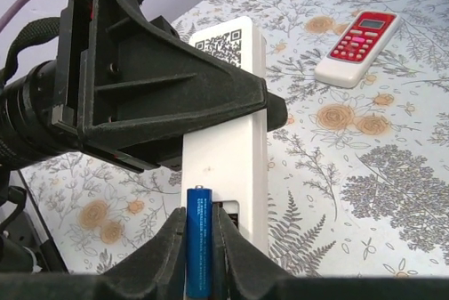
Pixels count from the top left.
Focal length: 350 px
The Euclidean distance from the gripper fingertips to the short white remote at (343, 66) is 0.343 m.
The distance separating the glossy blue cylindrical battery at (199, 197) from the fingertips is 0.014 m.
